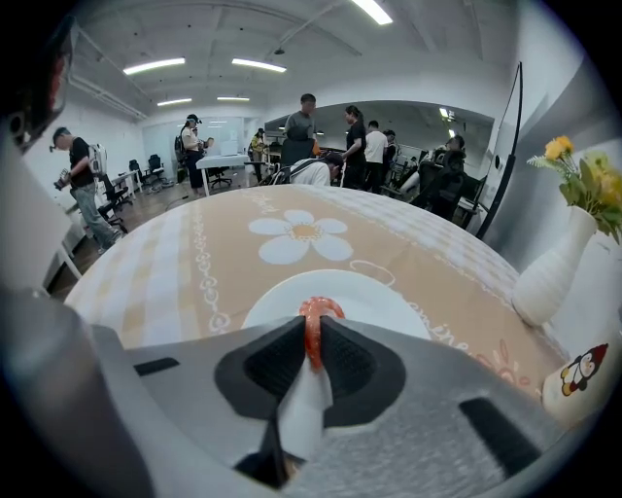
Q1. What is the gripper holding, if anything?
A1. A reddish-orange, shrimp-like item

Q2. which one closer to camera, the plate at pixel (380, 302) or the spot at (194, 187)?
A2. The plate at pixel (380, 302)

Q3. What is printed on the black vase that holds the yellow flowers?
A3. The vase holding the yellow flowers is white, not black, and no printing is visible on it.

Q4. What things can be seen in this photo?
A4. A round table with a patterned tablecloth, a plate, a vase of flowers, a cup-like item with a cartoon penguin, a gripper, and several people in a room with desks and chairs.

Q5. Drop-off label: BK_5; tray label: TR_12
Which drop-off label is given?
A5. BK_5

